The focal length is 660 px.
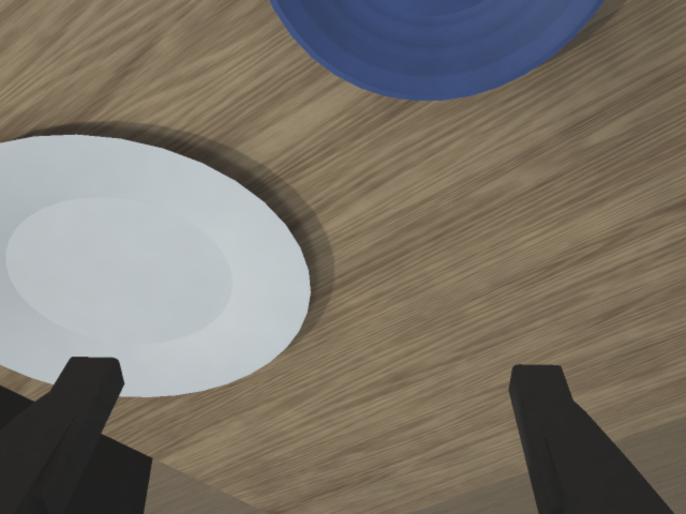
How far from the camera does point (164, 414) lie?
55.6 centimetres

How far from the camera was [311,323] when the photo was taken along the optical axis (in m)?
0.481

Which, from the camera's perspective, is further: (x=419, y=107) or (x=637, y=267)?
(x=637, y=267)

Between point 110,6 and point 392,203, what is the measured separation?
0.186 m

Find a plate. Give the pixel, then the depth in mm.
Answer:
(108, 263), 421 mm

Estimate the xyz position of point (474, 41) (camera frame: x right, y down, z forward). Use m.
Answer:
(0.064, -0.105, 0.315)

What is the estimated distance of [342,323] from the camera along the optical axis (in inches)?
19.00

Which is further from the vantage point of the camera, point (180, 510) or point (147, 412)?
point (180, 510)

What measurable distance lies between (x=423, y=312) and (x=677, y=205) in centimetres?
18.5

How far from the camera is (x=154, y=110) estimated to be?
1.142 feet

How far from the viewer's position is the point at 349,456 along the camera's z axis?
2.058ft

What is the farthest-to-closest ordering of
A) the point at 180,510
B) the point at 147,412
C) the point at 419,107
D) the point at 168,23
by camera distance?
the point at 180,510
the point at 147,412
the point at 419,107
the point at 168,23

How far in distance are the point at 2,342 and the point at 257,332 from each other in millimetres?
171

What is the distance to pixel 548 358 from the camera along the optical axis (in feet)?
1.735

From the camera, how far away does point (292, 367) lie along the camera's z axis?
51.9 centimetres

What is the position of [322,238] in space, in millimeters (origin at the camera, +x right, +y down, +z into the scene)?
(-13, -12, 420)

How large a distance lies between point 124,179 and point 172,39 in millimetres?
86

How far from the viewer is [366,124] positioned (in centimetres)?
36.0
